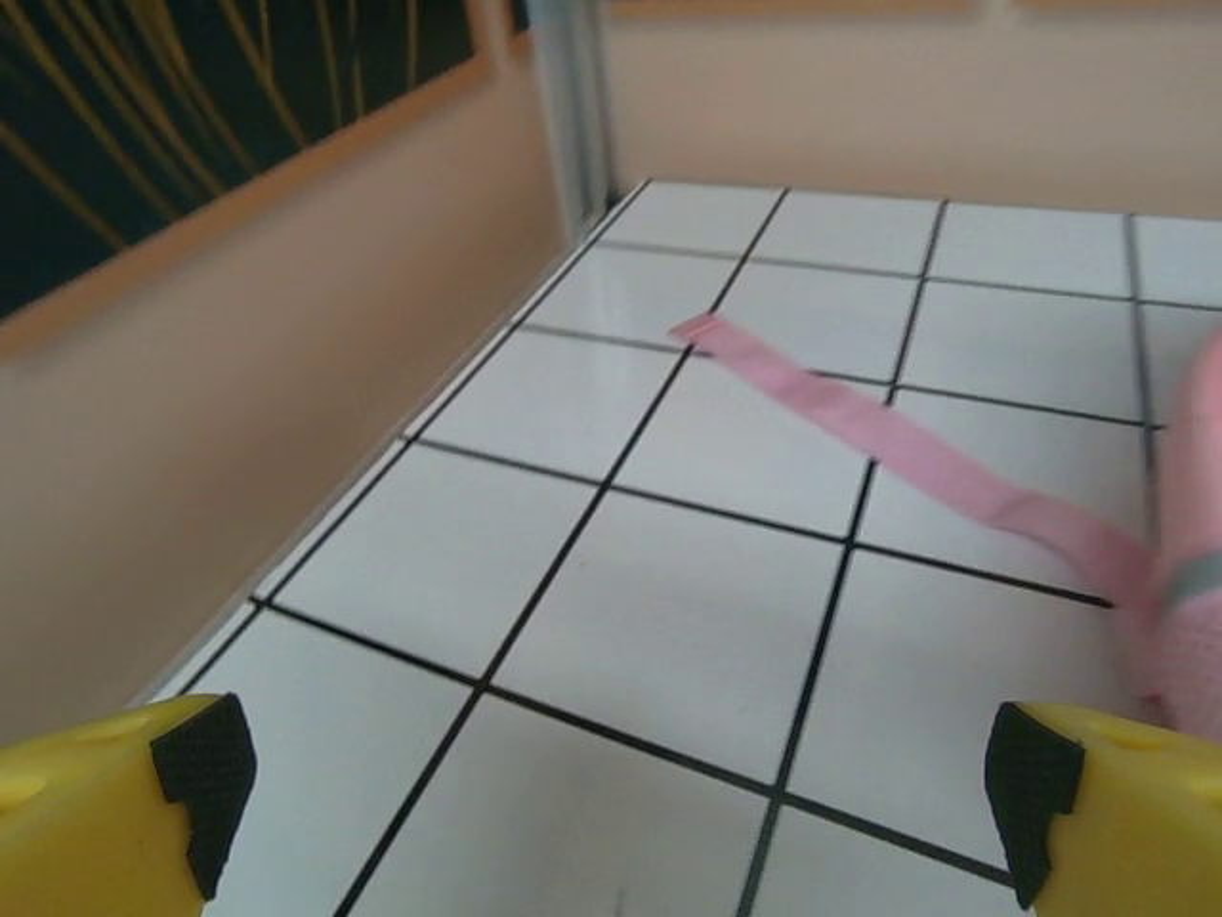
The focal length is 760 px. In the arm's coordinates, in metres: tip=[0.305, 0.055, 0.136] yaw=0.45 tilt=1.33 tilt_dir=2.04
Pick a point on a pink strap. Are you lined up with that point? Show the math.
Pink strap: pixel (898, 440)
Going straight down, the gripper lands: below the image
Error right in the image ≈ 0.109 m
Error up in the image ≈ 0.198 m
Image right, in the arm's axes = (cos(yaw), sin(yaw)) = (cos(0.45), sin(0.45)) = (0.900, 0.435)
Image up, in the arm's axes = (-sin(yaw), cos(yaw)) = (-0.435, 0.900)
Move = error right × image right + error up × image up = 0.109 × (0.900, 0.435) + 0.198 × (-0.435, 0.900) = (0.012, 0.226) m
Goal = tip + move = (0.305, 0.055) + (0.012, 0.226) = (0.317, 0.281) m
Length of the move = √(0.012² + 0.226²) = 0.226 m
Lined up (within 0.02 m)? 0.226 ≥ 0.02, so no
